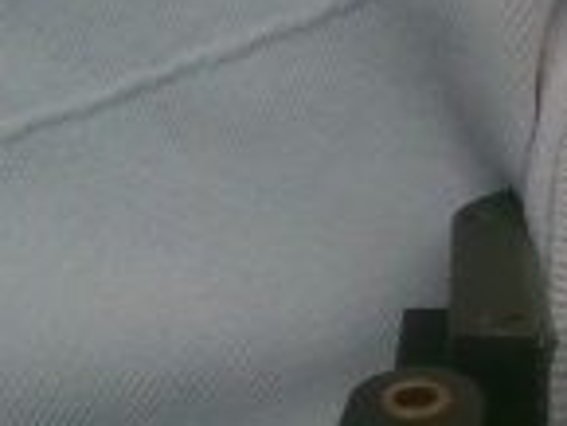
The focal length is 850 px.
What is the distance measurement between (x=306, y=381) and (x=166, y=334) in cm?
1.8

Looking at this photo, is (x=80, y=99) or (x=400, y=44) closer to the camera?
(x=400, y=44)

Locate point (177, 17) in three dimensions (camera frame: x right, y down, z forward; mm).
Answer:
(-16, -31, 144)

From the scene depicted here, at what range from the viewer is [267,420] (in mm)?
100

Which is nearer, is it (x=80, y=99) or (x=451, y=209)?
(x=451, y=209)

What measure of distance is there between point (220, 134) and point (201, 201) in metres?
0.011

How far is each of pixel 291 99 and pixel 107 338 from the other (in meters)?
0.040

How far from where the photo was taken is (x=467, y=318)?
0.072 meters

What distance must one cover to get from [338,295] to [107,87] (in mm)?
58

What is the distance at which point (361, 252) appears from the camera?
10.5 centimetres

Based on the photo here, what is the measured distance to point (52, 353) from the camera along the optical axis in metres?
0.109

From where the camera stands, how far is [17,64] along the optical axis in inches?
5.95

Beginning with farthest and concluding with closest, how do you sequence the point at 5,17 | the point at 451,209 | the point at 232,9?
the point at 5,17 → the point at 232,9 → the point at 451,209

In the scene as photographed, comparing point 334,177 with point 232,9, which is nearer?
point 334,177

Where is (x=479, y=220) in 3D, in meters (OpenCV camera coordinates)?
(0.021, 0.001, 0.091)

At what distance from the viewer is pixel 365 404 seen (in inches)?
2.63

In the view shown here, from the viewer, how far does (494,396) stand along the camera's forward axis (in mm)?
70

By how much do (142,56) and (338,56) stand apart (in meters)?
0.036

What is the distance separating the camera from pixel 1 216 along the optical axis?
130mm

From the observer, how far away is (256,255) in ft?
0.363

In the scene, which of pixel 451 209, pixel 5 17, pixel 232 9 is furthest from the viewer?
pixel 5 17

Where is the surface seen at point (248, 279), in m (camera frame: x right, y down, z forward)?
(-0.004, 0.008, 0.109)
